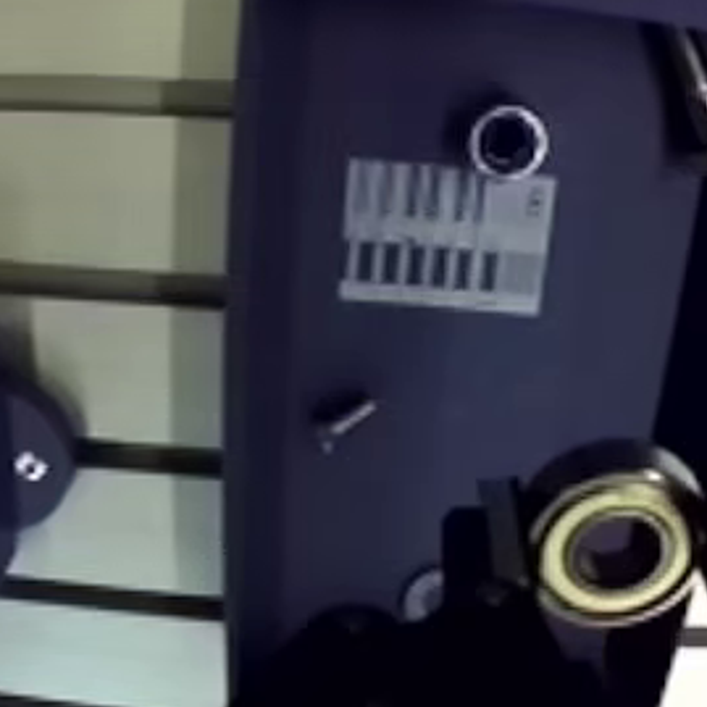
Measured across, the white label at column 434, row 232 comes to 4 centimetres.
Between the small screw at column 350, row 419 and the bolt at column 703, row 106, the one closer to the camera is the bolt.
A ruler laid along the white label at column 434, row 232 would read about 5 centimetres.
Comparing how far the bearing at column 613, row 555 and the white label at column 434, row 232 are from the camera, the nearer is the bearing.
